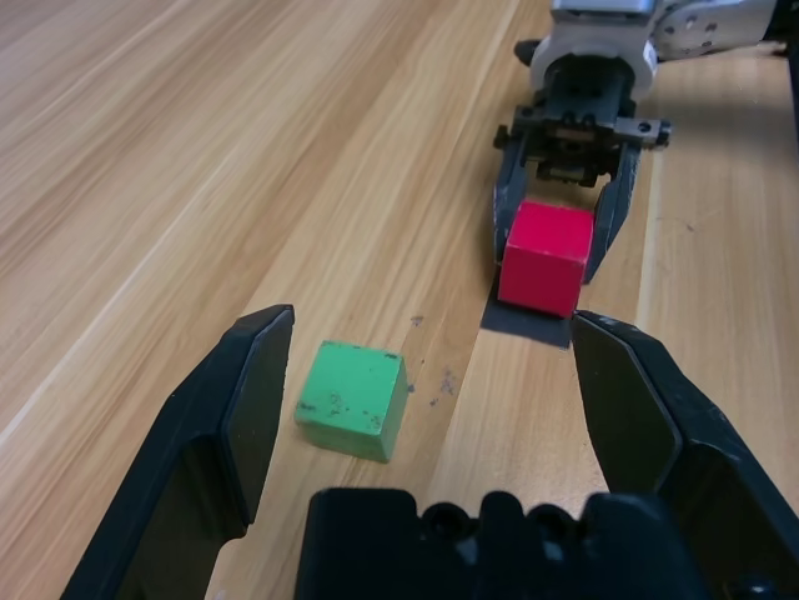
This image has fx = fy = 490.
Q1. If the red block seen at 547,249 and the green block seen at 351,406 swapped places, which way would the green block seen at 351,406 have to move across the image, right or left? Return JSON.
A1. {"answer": "right"}

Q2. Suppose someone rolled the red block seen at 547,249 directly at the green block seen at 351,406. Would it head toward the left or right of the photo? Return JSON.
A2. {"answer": "left"}

